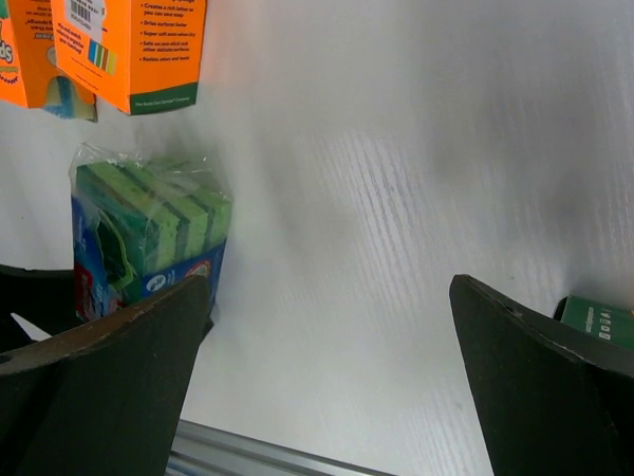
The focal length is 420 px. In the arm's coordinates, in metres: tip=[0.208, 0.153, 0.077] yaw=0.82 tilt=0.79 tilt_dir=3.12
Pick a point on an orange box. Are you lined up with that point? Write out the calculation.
Orange box: pixel (128, 23)
Spot straight below the gripper: (405, 232)
Gap right in the picture ≈ -0.127 m
Gap up in the picture ≈ 0.095 m
Picture right, in the arm's axes = (cos(yaw), sin(yaw)) = (cos(0.82), sin(0.82)) = (0.682, 0.731)
Picture up, in the arm's axes = (-sin(yaw), cos(yaw)) = (-0.731, 0.682)
Move = gap right × picture right + gap up × picture up = -0.127 × (0.682, 0.731) + 0.095 × (-0.731, 0.682) = (-0.156, -0.028) m
Goal = tip + move = (0.208, 0.153) + (-0.156, -0.028) = (0.052, 0.125) m
Length of the move = √((-0.156)² + (-0.028)²) = 0.158 m
Lined up (within 0.02 m)? 0.158 ≥ 0.02, so no
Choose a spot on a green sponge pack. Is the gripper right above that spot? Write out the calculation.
Green sponge pack: pixel (151, 219)
Spot straight below the gripper: (405, 232)
Gap right in the picture ≈ -0.122 m
Gap up in the picture ≈ -0.001 m
Picture right, in the arm's axes = (cos(yaw), sin(yaw)) = (cos(0.82), sin(0.82)) = (0.682, 0.731)
Picture up, in the arm's axes = (-sin(yaw), cos(yaw)) = (-0.731, 0.682)
Move = gap right × picture right + gap up × picture up = -0.122 × (0.682, 0.731) + (-0.001) × (-0.731, 0.682) = (-0.082, -0.090) m
Goal = tip + move = (0.208, 0.153) + (-0.082, -0.090) = (0.126, 0.063) m
Length of the move = √((-0.082)² + (-0.090)²) = 0.122 m
Lined up (within 0.02 m)? 0.122 ≥ 0.02, so no
